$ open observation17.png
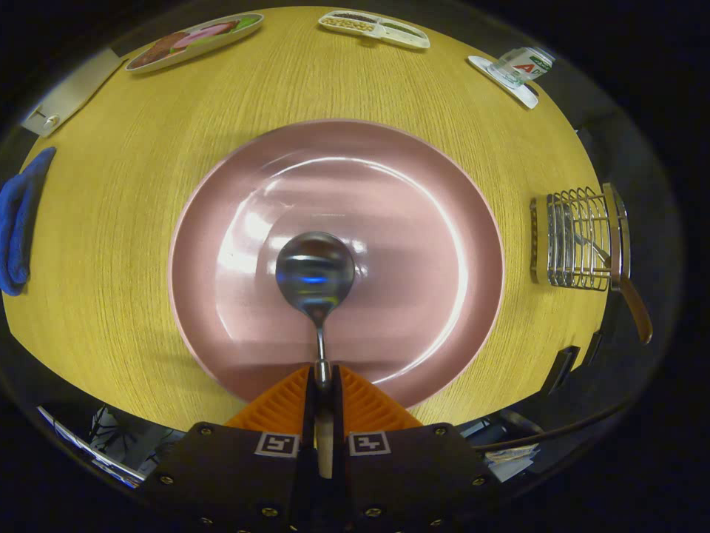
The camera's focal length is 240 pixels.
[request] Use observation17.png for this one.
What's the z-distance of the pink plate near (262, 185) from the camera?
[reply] ~128mm
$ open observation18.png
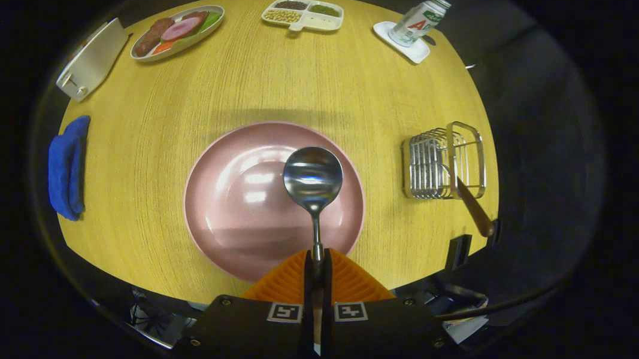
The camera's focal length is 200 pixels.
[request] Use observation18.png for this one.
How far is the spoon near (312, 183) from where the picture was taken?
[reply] ~135mm
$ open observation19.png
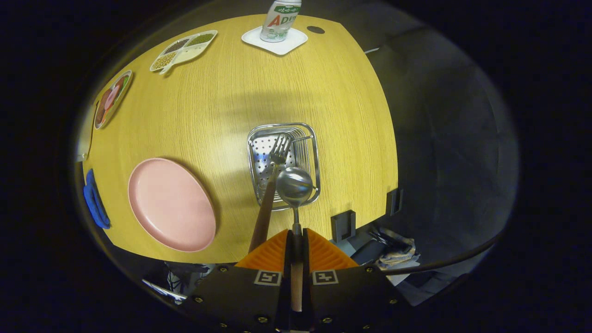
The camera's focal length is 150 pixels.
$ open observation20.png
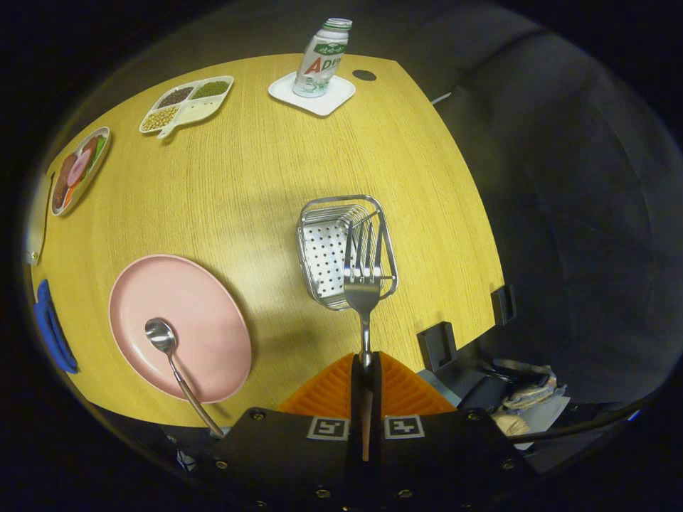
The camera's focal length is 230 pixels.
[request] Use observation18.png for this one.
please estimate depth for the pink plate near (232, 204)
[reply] ~207mm
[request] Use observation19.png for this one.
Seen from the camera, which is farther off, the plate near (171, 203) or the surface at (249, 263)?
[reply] the plate near (171, 203)
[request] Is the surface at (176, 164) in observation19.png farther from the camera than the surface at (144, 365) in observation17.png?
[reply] yes
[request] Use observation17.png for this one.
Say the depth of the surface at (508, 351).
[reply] ~194mm
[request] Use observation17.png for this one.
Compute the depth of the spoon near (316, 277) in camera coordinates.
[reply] ~130mm
